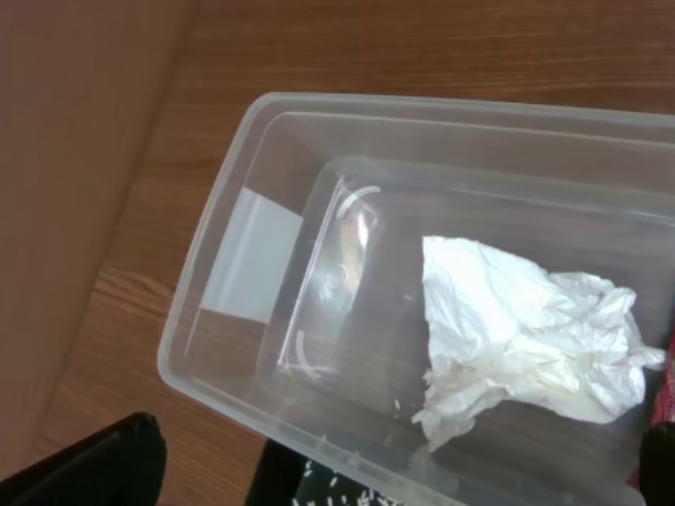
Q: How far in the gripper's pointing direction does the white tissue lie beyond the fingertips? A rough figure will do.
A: about 15 centimeters
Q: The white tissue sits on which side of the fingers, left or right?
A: right
